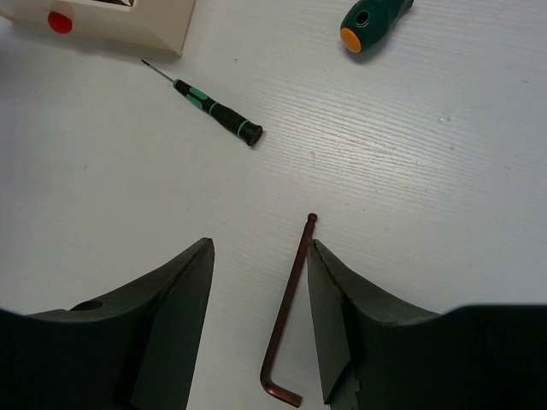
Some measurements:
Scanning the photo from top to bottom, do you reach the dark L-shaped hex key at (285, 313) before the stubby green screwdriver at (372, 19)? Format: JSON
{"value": "no"}
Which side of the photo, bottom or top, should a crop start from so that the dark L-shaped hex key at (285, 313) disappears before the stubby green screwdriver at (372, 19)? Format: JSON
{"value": "bottom"}
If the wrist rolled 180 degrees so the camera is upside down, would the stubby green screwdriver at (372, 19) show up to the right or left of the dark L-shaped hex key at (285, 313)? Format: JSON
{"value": "left"}
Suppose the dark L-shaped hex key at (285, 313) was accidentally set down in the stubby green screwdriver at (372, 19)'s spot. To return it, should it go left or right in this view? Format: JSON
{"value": "left"}
